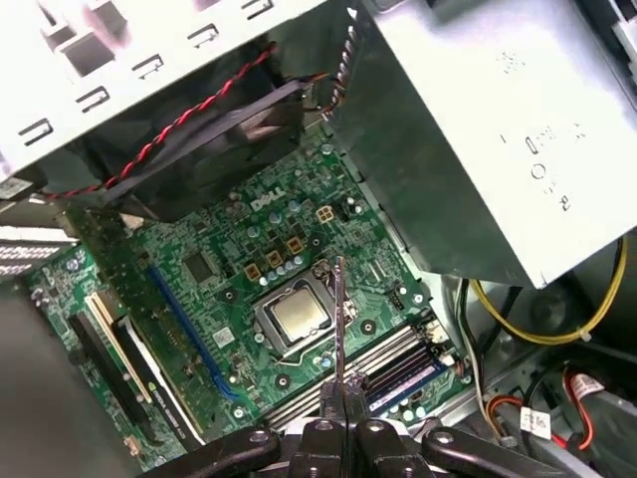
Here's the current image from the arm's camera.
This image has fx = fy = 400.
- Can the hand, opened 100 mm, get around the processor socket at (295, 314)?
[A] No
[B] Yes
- B
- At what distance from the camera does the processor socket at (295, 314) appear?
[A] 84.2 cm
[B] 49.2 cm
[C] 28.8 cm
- C
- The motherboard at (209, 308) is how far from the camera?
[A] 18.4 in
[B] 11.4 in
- B
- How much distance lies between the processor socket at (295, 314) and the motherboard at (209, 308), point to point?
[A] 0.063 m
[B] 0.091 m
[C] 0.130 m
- A
